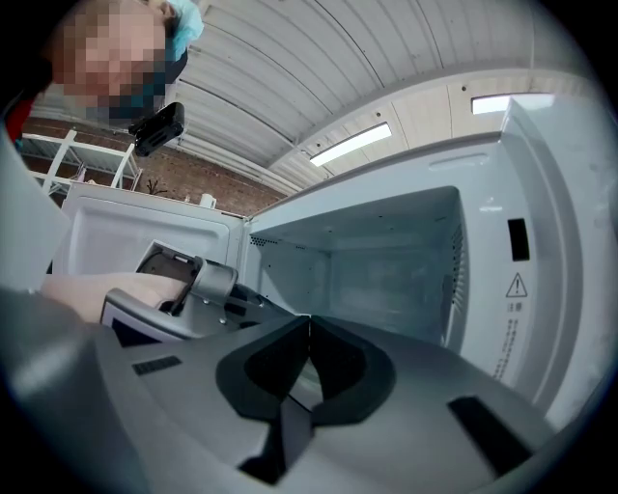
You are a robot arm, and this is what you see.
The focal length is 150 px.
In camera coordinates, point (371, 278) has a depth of 0.329 m.
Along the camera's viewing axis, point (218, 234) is 0.205 m out.
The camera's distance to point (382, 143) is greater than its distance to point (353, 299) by 1.315 m.
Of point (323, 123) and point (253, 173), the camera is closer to point (323, 123).
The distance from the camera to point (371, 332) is 0.075 m.
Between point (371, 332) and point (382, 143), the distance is 2.379 m.
